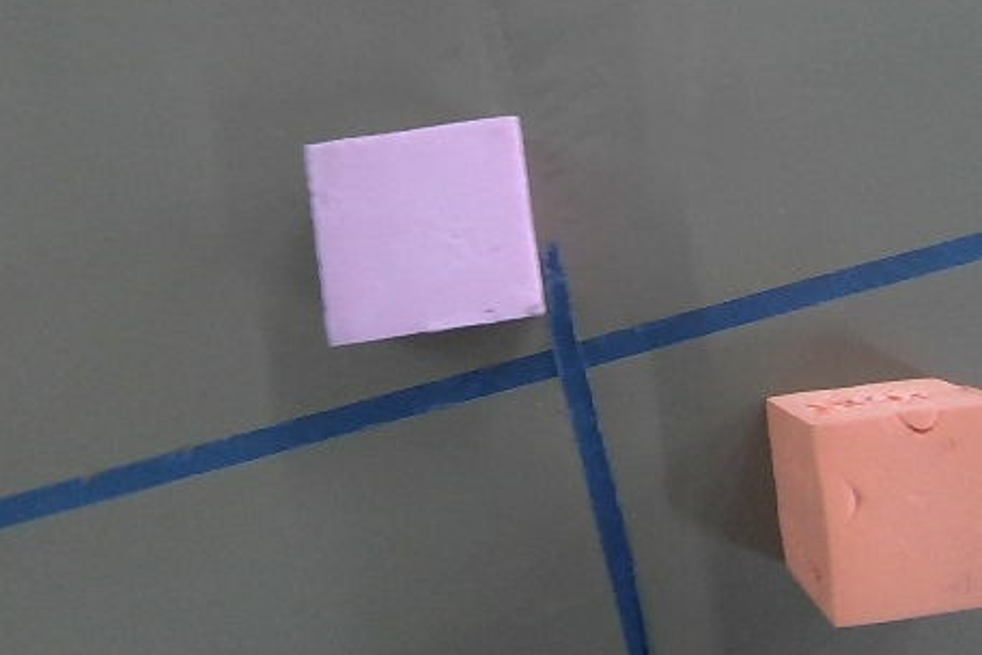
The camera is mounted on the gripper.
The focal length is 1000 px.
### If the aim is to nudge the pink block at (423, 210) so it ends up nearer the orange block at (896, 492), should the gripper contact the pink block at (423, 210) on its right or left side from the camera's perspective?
Left

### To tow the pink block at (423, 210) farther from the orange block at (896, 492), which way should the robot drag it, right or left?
Left

